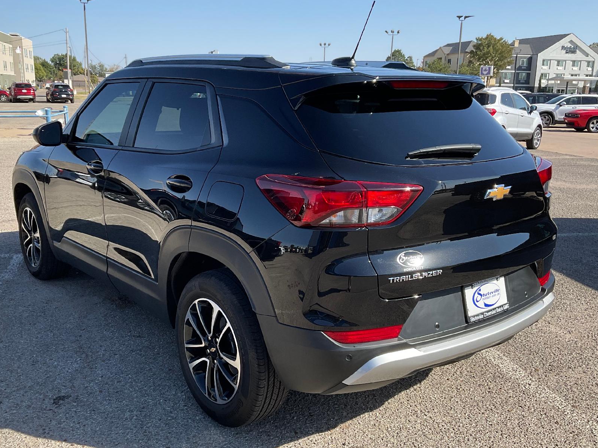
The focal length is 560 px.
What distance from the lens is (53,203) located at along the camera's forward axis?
14.3 feet

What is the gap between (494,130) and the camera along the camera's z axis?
3.03 metres

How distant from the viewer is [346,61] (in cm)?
299

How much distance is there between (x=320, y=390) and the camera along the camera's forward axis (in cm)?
248

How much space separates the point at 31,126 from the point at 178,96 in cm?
2303

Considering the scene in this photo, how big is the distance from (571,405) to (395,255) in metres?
1.63

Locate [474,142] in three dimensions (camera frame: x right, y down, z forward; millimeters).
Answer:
(858, -401, 2792)

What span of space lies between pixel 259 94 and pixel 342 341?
1.23 m

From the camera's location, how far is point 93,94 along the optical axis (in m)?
4.15

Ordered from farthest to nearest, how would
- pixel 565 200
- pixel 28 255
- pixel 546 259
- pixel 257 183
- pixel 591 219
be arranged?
pixel 565 200 > pixel 591 219 > pixel 28 255 > pixel 546 259 > pixel 257 183

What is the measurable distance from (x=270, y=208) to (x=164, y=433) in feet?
4.29

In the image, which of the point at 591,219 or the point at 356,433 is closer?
the point at 356,433

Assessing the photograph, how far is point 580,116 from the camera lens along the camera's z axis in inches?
1070

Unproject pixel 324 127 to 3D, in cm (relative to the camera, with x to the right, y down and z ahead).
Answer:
(11, -43, 249)

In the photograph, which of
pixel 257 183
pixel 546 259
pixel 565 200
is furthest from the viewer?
pixel 565 200

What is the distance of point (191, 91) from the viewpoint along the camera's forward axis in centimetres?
315

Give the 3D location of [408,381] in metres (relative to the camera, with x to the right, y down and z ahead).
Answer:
(0.66, 0.95, 3.38)

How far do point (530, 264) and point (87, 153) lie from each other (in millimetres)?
2887

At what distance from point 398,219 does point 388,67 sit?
1.29 m

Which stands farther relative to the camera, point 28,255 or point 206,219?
point 28,255

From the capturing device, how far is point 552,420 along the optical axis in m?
3.00

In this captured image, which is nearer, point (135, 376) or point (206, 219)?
point (206, 219)

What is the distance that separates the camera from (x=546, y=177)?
3172mm
